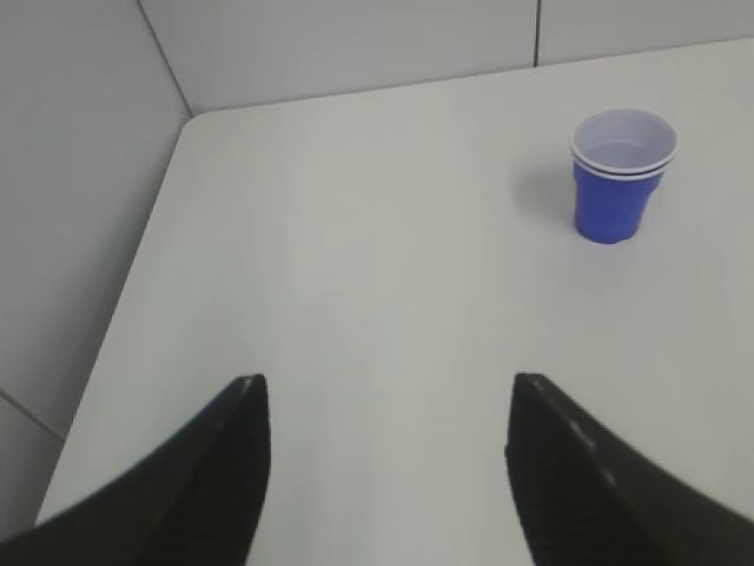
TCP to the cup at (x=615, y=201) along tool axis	0.318 meters.
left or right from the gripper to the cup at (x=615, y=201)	Right.
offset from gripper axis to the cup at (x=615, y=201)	Right 0.172 meters, down 0.039 meters.
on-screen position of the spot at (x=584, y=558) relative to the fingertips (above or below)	Below.
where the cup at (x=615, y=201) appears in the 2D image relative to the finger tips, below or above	Above.
